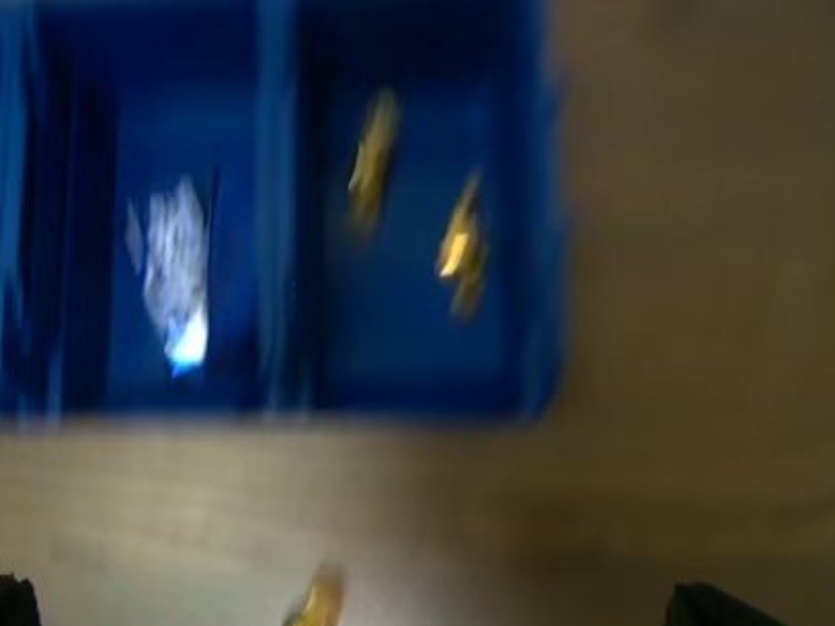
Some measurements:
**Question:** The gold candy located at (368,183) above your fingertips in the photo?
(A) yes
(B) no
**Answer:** A

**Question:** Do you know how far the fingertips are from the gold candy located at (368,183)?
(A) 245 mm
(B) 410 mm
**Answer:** A

